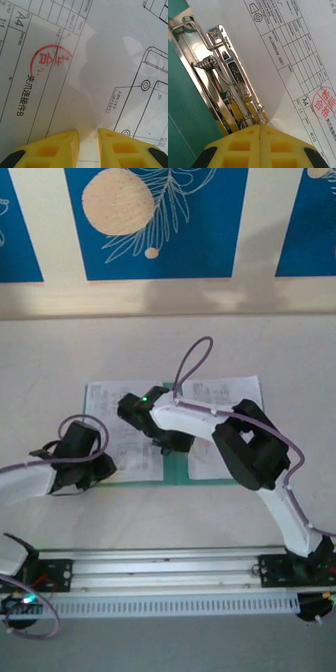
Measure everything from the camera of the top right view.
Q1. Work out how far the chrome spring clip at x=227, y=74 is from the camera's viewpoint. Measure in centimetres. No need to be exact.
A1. 8 centimetres

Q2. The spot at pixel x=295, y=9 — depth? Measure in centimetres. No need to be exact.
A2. 9 centimetres

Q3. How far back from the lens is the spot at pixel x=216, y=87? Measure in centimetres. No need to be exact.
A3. 8 centimetres

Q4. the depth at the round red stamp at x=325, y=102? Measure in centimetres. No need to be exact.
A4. 10 centimetres

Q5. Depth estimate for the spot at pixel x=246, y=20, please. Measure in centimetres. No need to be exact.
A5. 8 centimetres

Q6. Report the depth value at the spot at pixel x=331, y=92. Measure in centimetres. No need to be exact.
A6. 10 centimetres

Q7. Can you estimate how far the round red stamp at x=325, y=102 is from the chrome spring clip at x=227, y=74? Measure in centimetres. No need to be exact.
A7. 8 centimetres

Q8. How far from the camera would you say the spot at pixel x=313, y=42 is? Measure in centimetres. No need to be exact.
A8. 10 centimetres

